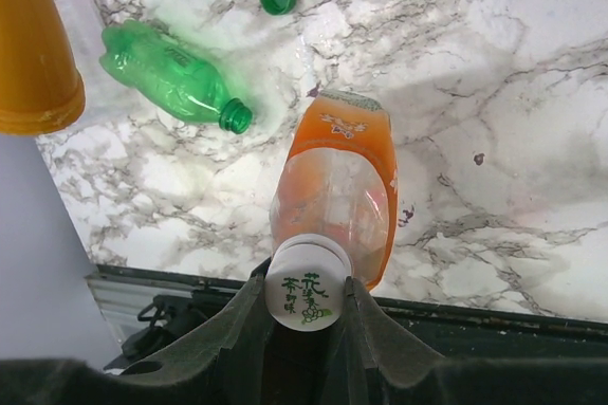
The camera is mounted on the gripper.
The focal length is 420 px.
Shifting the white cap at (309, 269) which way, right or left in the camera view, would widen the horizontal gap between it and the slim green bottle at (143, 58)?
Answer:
right
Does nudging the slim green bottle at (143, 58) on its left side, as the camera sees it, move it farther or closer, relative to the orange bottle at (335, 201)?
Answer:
closer
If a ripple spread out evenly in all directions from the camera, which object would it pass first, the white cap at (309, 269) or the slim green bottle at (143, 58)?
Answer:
the white cap
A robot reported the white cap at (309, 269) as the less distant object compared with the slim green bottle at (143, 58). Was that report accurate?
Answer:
yes
